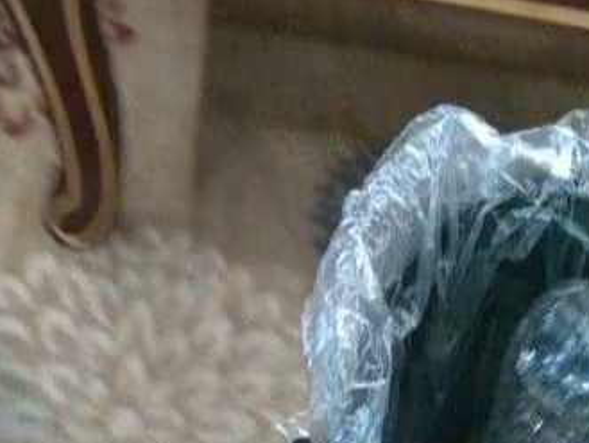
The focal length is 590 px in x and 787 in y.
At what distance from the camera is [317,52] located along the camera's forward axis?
42.20 inches

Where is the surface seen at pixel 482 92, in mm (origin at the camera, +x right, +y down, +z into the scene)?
(354, -182, 1091)

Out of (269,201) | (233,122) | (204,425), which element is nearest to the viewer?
(204,425)

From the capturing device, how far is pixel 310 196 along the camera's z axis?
2.818ft

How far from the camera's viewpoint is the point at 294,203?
33.21 inches

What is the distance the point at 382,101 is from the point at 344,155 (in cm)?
14.5

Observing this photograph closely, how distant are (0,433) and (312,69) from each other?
2.189ft

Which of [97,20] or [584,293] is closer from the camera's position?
[584,293]

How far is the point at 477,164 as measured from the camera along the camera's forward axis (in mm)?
198

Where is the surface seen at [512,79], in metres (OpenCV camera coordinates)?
(0.428, -0.208, 1.136)

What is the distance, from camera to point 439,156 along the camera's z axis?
0.640ft

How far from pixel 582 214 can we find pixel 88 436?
1.760 ft

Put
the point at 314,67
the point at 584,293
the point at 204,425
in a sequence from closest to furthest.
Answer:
the point at 584,293 → the point at 204,425 → the point at 314,67

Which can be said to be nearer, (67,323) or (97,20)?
(97,20)

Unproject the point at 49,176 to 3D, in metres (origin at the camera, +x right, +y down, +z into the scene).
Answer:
(-0.331, -0.045, 0.795)

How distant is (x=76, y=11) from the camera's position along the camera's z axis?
0.573 metres

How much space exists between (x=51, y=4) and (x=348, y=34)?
2.158 ft

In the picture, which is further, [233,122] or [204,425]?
[233,122]

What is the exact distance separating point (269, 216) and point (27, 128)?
357 millimetres

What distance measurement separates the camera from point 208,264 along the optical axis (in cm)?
75.6

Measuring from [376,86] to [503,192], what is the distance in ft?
2.823

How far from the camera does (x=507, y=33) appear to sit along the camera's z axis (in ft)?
4.060

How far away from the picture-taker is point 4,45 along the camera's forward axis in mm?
929
